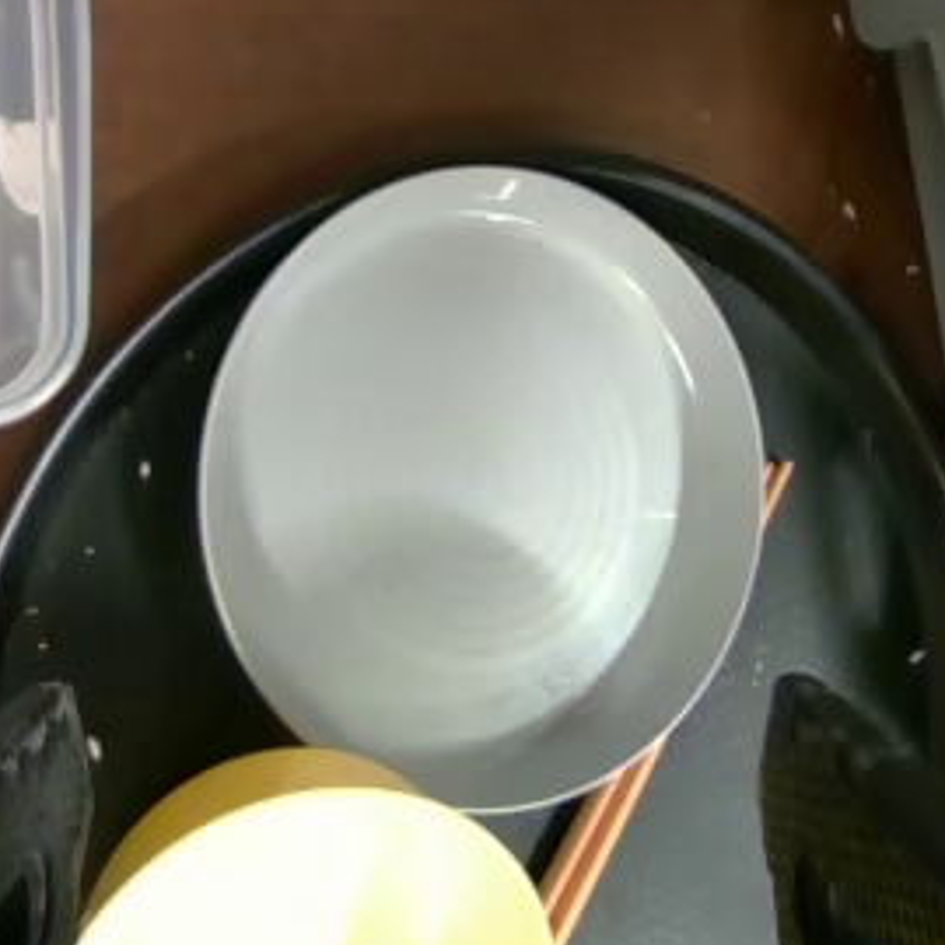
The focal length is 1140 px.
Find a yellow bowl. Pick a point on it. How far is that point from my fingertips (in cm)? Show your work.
Where the fingertips would meet: pixel (421, 741), depth: about 9.5 cm
Yellow bowl: pixel (295, 862), depth: about 26.2 cm
Forward = object depth - fingertip depth = 26.2 - 9.5 = 16.7 cm
Right of the fingertips: about -3.1 cm
Down from the fingertips: about 8.8 cm
Total distance = sqrt(forward^2 + right^2 + down^2) = sqrt(16.7^2 + (-3.1)^2 + 8.8^2) = 19.1 cm
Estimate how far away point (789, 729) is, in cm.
8.9
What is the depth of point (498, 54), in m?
0.376
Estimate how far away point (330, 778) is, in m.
0.267
